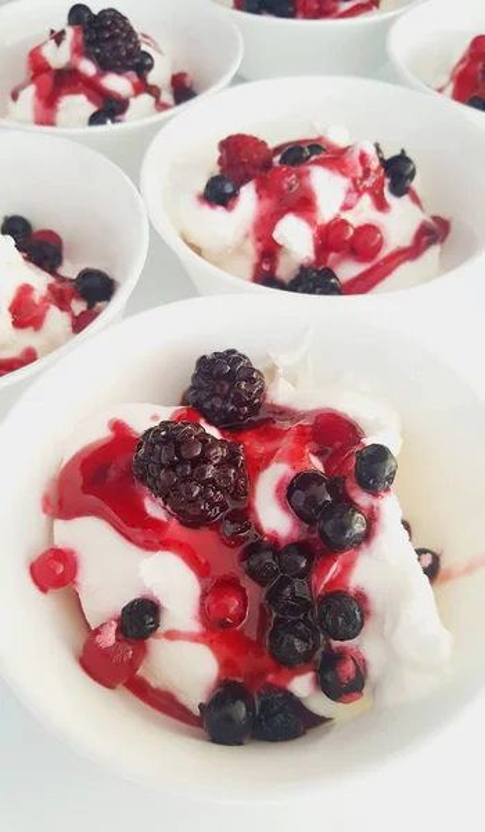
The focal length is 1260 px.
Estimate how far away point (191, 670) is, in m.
0.234
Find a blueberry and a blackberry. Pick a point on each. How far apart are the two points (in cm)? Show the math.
Blueberry: at (229, 714), depth ≈ 22.5 cm
Blackberry: at (191, 470), depth ≈ 22.9 cm
Offset in the image plane ≈ 4.4 cm
Depth offset = 22.9 − 22.5 = 0.4 cm
Straight-line distance = √(offset in the image plane² + depth offset²) = √(4.4² + 0.4²) = 4.4 cm
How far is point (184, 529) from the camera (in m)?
0.238
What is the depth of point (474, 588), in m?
0.238
